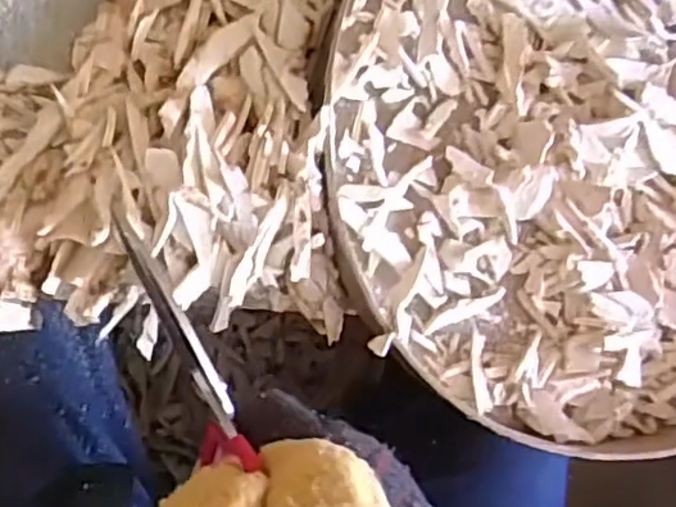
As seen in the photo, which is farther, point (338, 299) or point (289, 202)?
point (338, 299)

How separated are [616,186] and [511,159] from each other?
59mm

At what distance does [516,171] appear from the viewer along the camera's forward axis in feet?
1.254

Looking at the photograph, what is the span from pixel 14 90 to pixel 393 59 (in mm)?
179

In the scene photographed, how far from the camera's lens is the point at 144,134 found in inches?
13.65

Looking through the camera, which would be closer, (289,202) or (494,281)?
(289,202)

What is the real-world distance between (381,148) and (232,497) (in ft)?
0.645

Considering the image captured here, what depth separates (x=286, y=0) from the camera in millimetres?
370

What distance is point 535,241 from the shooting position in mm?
407

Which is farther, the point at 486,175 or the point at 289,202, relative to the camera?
the point at 486,175

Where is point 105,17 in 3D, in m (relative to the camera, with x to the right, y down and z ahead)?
(-0.107, -0.108, 0.363)

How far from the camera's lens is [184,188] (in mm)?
331

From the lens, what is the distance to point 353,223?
0.380m

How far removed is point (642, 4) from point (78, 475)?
37.6 centimetres

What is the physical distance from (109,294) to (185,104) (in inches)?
3.80

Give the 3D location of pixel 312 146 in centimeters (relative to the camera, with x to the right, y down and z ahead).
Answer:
(-1.2, -4.6, 34.6)

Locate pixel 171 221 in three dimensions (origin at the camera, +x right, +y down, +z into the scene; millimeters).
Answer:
(-72, -13, 333)

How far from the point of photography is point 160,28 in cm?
37.3

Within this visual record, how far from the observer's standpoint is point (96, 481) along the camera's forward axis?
0.395 metres

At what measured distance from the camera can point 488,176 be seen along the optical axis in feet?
1.272

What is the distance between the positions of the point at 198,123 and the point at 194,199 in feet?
0.116
